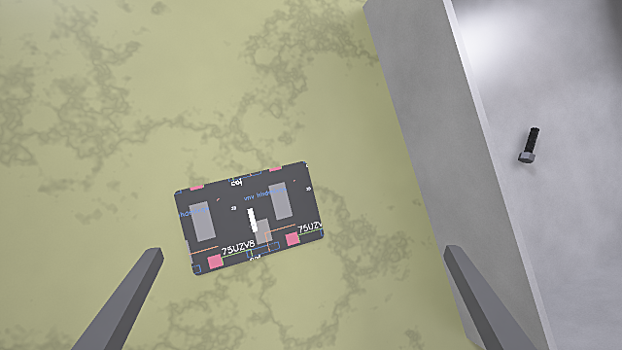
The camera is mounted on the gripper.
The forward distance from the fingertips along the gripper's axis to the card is 71 mm.
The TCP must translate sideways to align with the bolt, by 174 mm to the right.
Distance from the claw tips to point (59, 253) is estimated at 153 mm.
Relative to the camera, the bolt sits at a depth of 246 mm.
